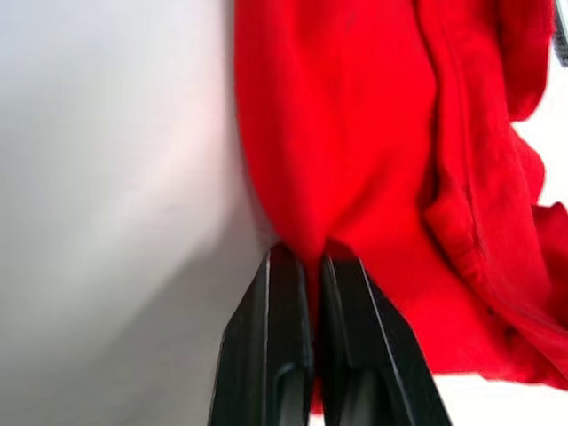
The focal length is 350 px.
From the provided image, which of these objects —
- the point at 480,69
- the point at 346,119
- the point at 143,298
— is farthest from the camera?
the point at 480,69

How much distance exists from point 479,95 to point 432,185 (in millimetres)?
56

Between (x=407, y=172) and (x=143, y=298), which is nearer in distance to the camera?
(x=143, y=298)

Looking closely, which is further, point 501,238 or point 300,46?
point 501,238

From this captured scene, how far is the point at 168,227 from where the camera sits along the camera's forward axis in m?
0.083

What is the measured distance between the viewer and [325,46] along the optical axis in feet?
0.337

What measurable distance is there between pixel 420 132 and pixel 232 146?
0.265 feet

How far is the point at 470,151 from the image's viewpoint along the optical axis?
0.486ft

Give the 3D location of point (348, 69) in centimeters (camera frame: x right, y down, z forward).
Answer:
(2.0, -4.5, 11.1)

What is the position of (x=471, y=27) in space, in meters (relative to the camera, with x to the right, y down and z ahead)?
(0.093, -0.091, 0.170)

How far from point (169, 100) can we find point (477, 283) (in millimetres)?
117

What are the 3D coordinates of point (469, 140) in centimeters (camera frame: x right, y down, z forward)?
(8.0, -3.0, 15.0)

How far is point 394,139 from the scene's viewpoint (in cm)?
12.6

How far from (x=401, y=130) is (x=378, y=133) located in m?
0.015

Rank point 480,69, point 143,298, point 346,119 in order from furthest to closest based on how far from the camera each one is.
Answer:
point 480,69, point 346,119, point 143,298

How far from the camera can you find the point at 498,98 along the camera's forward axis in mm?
161

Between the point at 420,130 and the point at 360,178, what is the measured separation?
45 millimetres

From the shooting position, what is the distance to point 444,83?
0.474 feet

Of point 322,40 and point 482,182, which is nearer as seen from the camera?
point 322,40

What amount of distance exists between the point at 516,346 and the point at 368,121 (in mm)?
101

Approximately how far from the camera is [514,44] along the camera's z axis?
0.580ft

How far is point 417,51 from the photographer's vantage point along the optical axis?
14.3cm

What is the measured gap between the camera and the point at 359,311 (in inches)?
2.60
